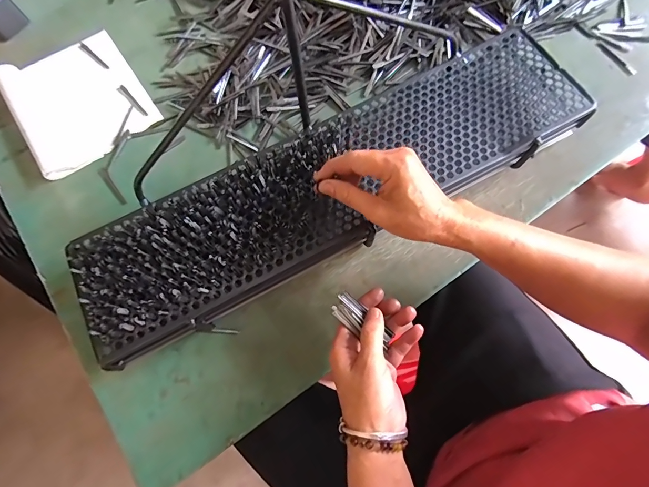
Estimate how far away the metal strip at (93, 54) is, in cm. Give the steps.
Edge pixels: (79, 44), (109, 68)
Physical size ≈ 5.8 cm
Size in pixels = √((109 − 79)² + (68 − 44)²) = 38 px
Focal length ≈ 340 px
Depth = focal length × physical size ÷ size in pixels = 340 × 5.8 ÷ 38 = 51.9 cm
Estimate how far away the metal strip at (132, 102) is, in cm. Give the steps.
Edge pixels: (119, 86), (147, 115)
Physical size ≈ 5.9 cm
Size in pixels = √((147 − 119)² + (115 − 86)²) = 40 px
Depth = focal length × physical size ÷ size in pixels = 340 × 5.9 ÷ 40 = 50.2 cm
